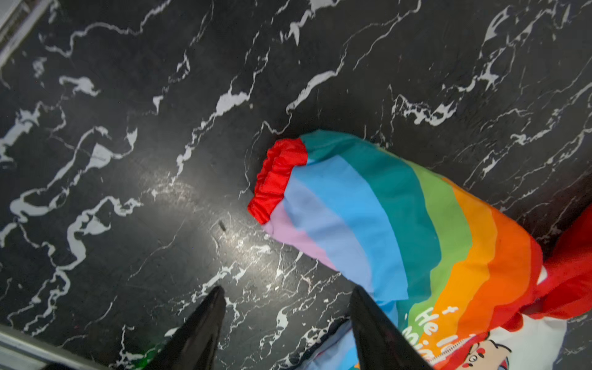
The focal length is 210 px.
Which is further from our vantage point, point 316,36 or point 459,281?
point 459,281

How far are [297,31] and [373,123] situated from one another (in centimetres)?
9.6

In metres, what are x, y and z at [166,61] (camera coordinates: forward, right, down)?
(0.149, -0.089, -0.080)

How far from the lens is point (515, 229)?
0.21 metres

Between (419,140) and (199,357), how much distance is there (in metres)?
0.22

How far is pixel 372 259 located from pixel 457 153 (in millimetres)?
135

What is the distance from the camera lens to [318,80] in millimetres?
169

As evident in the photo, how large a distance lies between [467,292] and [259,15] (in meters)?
0.35

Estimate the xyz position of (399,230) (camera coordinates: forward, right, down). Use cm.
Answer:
(18.0, 9.5, 4.0)

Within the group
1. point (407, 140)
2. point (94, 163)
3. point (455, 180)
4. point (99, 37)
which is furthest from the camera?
point (455, 180)

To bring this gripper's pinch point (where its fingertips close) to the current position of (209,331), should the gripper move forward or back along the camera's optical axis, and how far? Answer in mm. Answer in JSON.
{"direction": "back", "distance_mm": 22}

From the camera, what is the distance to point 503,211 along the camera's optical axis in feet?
0.81

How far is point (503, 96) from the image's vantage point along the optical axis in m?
0.20

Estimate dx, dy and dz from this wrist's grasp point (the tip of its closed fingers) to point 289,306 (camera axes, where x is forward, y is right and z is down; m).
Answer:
(0.151, 0.000, 0.089)

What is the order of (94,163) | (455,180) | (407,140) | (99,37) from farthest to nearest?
(455,180)
(407,140)
(94,163)
(99,37)

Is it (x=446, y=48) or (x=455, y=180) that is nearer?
(x=446, y=48)

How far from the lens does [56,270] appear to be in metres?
0.19

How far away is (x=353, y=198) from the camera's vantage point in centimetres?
16.4

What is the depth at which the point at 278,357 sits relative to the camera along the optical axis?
27.4 cm

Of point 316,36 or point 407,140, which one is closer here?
point 316,36

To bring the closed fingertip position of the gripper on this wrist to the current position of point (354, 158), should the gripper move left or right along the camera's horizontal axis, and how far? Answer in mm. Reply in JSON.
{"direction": "right", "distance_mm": 50}

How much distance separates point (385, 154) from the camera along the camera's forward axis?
0.17 metres

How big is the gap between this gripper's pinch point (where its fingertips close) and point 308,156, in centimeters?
9.2

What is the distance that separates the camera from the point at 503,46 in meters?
0.18

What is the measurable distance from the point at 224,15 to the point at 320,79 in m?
0.08

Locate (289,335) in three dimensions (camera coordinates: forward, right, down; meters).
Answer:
(0.264, 0.000, 0.184)

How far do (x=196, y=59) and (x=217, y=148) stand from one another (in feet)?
0.20
